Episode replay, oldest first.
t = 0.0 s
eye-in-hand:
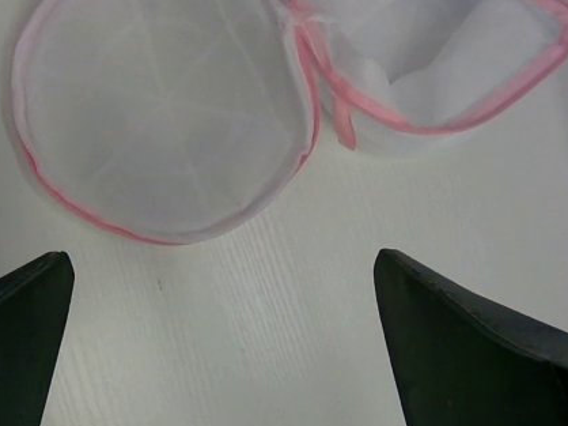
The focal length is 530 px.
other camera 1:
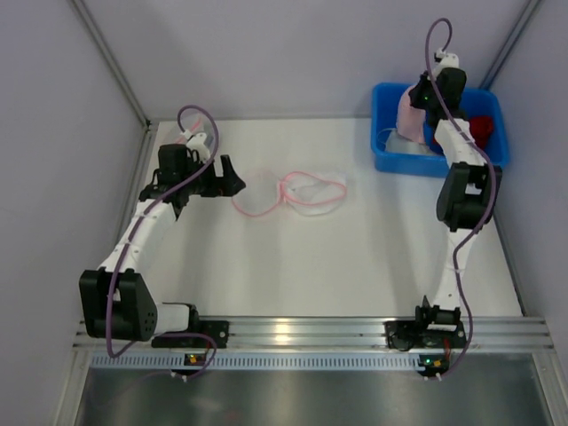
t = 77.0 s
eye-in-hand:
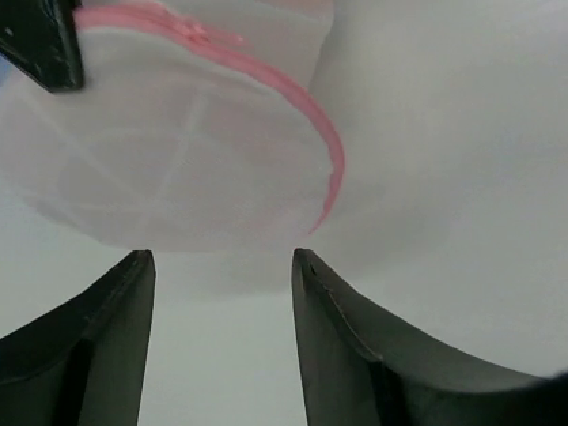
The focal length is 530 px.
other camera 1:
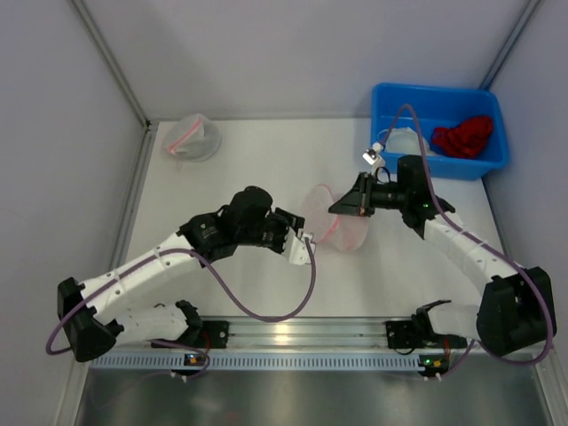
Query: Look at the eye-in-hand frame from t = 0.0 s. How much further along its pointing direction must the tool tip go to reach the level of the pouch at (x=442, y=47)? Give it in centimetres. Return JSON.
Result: {"value_cm": 22.4}
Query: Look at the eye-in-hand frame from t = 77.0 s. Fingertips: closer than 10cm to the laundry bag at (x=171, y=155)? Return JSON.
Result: {"value": true}
